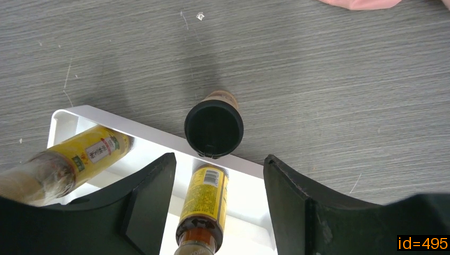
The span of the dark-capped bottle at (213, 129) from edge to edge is 0.04 m.
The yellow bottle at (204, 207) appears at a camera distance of 0.19 m.
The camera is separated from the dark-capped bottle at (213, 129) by 0.16 m.
